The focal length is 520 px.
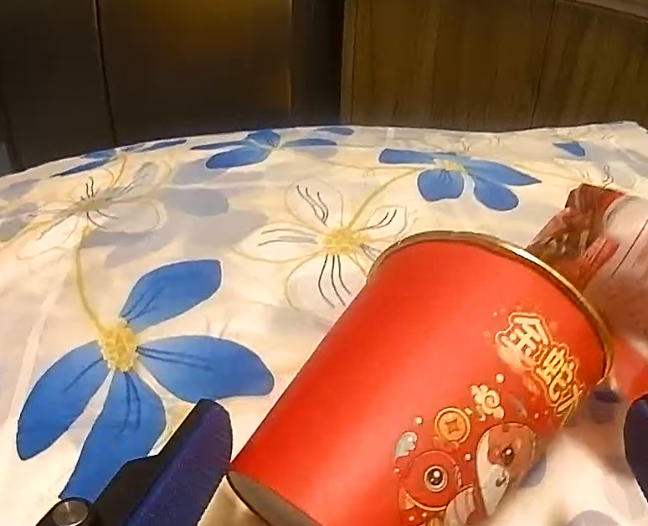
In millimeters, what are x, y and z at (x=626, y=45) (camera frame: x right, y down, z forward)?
(430, -327, 617)

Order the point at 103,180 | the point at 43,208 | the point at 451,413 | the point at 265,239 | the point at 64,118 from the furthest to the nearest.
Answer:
the point at 64,118, the point at 103,180, the point at 43,208, the point at 265,239, the point at 451,413

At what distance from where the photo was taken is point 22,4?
77.0 cm

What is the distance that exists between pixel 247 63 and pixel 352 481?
28.03 inches

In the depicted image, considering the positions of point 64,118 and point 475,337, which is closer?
point 475,337

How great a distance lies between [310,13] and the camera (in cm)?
68.5

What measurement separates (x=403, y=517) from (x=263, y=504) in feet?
0.12

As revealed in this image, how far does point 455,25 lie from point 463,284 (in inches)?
27.64

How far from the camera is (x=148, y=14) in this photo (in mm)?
707

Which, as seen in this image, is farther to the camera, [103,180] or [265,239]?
[103,180]

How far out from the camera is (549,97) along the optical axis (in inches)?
27.99

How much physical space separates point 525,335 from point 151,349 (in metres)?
0.13

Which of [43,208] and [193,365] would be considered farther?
[43,208]

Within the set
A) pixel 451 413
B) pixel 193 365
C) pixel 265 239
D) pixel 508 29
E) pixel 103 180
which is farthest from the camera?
pixel 508 29

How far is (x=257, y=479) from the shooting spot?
0.326 feet

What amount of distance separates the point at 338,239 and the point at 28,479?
16.6 cm

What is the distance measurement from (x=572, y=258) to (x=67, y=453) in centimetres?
17.0

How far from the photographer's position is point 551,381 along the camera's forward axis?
4.43 inches

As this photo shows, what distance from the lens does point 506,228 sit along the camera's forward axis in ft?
0.82

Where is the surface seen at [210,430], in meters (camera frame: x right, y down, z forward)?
(-0.026, 0.036, 0.107)

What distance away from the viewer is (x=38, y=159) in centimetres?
98.3

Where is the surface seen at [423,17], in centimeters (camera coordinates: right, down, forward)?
(13.7, -37.2, 71.0)

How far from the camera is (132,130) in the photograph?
846 millimetres
